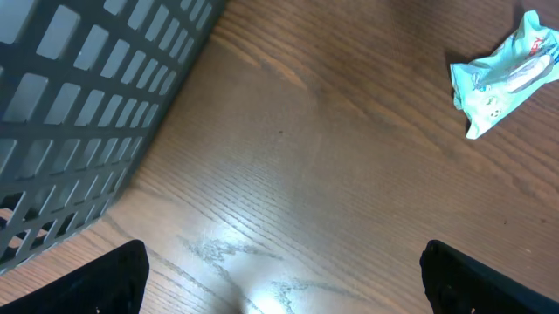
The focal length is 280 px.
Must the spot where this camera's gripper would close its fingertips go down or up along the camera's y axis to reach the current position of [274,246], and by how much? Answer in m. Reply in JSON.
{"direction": "down", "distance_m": 0.068}

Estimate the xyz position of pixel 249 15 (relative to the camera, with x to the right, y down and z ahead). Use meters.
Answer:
(-0.036, -0.160, 0.318)

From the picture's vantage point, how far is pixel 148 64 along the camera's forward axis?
221 mm

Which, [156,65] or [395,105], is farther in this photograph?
[395,105]

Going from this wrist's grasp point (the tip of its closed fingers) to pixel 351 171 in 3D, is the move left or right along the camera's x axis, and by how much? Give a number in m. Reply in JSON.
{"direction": "right", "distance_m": 0.079}

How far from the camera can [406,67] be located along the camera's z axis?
0.307m

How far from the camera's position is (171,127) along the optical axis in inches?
12.91

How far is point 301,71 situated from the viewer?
316 millimetres

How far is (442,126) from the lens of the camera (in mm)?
306

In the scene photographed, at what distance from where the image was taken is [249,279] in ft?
1.073

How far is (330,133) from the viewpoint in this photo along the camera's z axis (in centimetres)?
31.6

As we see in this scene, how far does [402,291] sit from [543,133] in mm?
228

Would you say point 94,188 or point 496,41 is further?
point 496,41

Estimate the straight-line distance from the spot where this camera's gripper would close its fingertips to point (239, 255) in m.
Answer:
0.249

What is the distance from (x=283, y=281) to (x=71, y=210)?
0.222 m

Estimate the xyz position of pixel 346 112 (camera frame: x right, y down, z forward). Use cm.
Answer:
(7.2, -4.9, 31.4)

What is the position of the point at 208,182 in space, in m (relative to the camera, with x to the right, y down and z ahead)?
(-0.084, 0.029, 0.327)

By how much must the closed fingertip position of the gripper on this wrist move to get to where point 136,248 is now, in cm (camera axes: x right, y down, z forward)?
(-4.5, -0.5, -0.5)

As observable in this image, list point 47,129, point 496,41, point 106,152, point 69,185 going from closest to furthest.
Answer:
point 47,129
point 69,185
point 106,152
point 496,41

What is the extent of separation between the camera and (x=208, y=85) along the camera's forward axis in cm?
32.4

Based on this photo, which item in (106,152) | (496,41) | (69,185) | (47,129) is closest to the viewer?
(47,129)

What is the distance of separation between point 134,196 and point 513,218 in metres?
0.426

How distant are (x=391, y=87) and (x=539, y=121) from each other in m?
0.159

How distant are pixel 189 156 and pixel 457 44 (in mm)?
321

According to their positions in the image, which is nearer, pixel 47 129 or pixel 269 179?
pixel 47 129

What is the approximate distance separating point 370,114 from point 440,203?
0.124 m

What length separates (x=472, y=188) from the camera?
306mm
